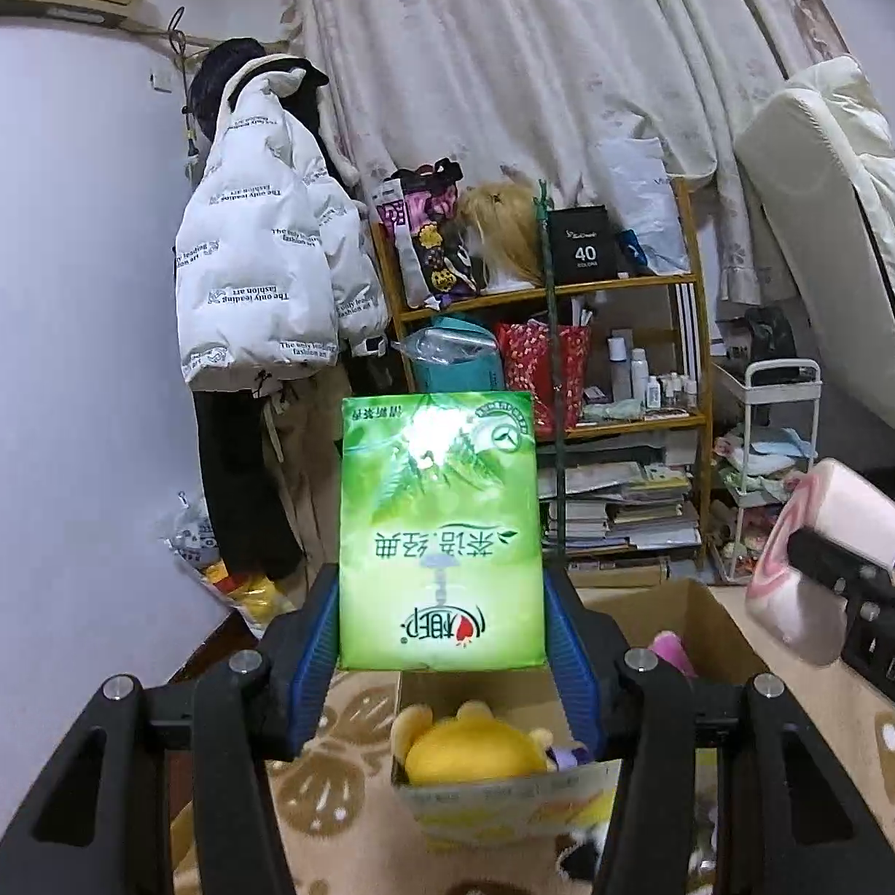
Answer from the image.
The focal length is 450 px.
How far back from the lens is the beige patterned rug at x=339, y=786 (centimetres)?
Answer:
31.5 cm
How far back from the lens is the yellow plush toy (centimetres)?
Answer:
21.2 cm
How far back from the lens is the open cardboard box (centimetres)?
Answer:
30.3 cm
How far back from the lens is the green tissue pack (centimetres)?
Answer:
10.8 cm
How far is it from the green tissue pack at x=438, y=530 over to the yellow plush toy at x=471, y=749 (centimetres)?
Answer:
17.8 cm
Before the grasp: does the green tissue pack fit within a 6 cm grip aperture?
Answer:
Yes
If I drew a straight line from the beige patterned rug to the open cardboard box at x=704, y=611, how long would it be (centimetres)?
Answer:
34.6 cm
